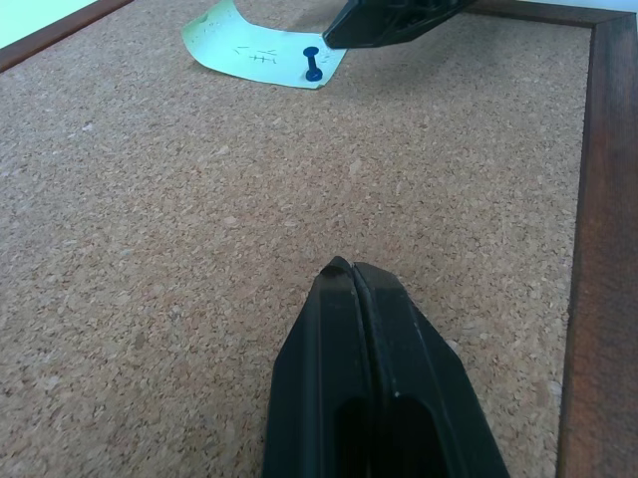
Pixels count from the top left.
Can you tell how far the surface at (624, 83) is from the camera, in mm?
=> It's about 160 millimetres away.
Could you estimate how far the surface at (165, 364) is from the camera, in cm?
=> About 9.4 centimetres.
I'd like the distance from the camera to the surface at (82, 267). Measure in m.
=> Roughly 0.114 metres from the viewpoint.
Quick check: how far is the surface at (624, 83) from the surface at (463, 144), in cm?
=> The distance is about 8.2 centimetres.
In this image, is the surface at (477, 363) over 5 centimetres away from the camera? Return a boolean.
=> True
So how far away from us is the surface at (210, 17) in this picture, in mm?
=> I'd say 193 millimetres.
